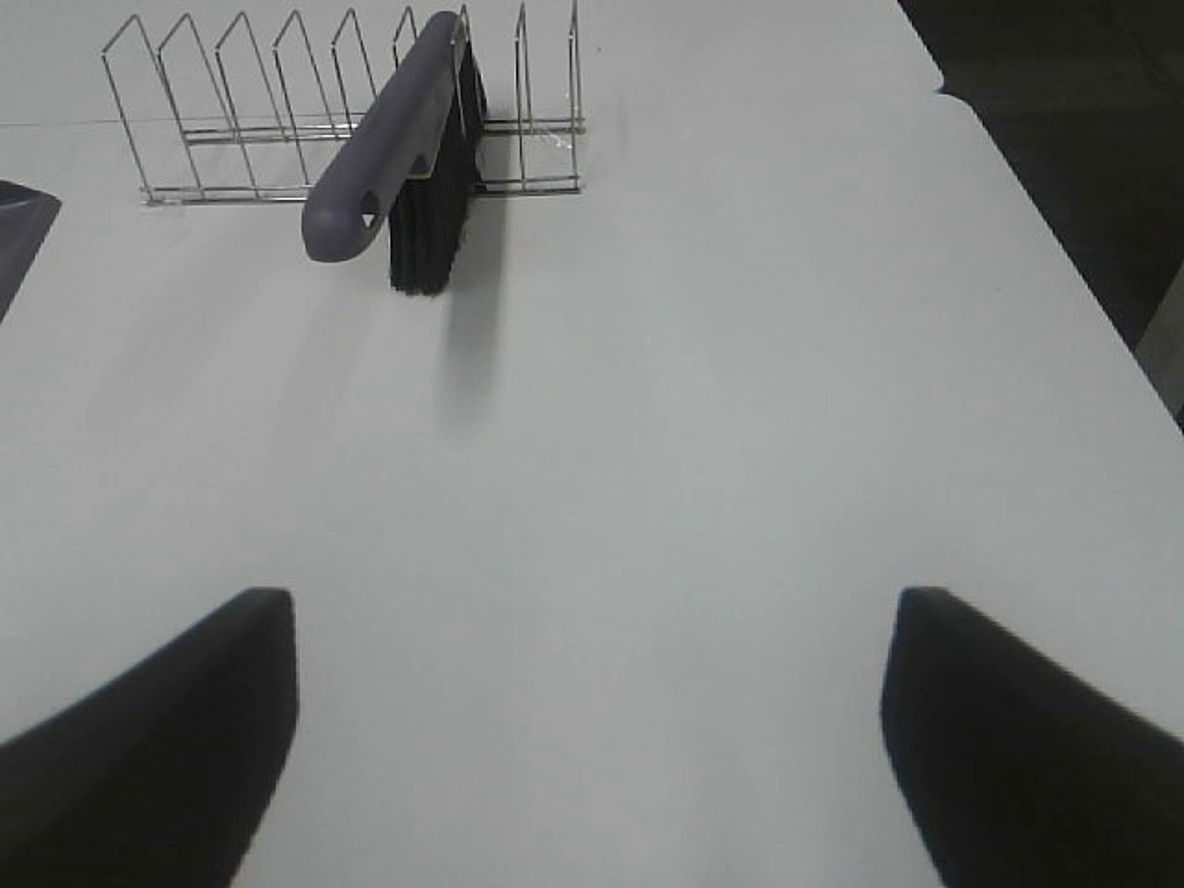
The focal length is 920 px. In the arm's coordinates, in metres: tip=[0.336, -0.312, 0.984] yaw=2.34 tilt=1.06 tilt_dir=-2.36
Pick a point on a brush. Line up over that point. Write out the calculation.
Brush: pixel (398, 139)
Going straight down, the gripper lands: below the image
Offset right in the image ≈ -0.089 m
Offset up in the image ≈ 0.329 m
Image right, in the arm's axes = (cos(yaw), sin(yaw)) = (cos(2.34), sin(2.34)) = (-0.696, 0.718)
Image up, in the arm's axes = (-sin(yaw), cos(yaw)) = (-0.718, -0.696)
Move = offset right × image right + offset up × image up = -0.089 × (-0.696, 0.718) + 0.329 × (-0.718, -0.696) = (-0.174, -0.293) m
New position = tip + move = (0.336, -0.312) + (-0.174, -0.293) = (0.162, -0.605) m
Length of the move = √((-0.174)² + (-0.293)²) = 0.341 m
Lined up before moving (within 0.02 m)? 0.341 ≥ 0.02, so no
